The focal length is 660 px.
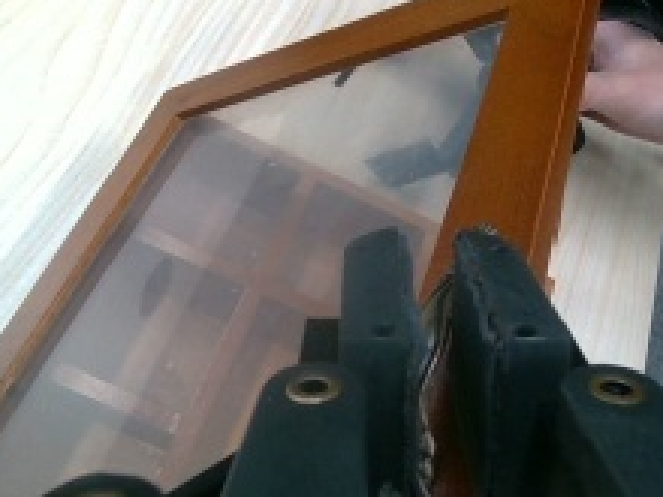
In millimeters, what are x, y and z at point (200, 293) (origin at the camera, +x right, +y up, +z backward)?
(-43, -15, -219)

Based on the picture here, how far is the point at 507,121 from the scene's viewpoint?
0.166 meters

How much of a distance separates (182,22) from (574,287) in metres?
0.282

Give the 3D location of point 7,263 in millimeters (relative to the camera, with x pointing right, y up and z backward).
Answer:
(-147, -7, -305)

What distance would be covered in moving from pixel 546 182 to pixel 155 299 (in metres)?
0.145

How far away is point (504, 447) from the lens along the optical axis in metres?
0.080

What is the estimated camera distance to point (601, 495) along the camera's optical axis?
0.200ft

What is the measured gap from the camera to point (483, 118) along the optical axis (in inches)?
6.84

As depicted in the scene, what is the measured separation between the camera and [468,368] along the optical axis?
8.8 cm

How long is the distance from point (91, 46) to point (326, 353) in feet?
1.100

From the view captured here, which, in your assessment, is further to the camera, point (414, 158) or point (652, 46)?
point (652, 46)

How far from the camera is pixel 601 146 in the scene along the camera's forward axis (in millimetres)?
447

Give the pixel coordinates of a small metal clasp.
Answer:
(420, 474)

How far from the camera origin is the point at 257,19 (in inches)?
16.08

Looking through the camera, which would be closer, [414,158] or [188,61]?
[414,158]

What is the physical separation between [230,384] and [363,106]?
10.1 centimetres

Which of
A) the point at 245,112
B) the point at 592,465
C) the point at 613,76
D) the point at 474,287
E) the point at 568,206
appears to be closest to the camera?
the point at 592,465

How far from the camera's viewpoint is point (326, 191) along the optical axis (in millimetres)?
209
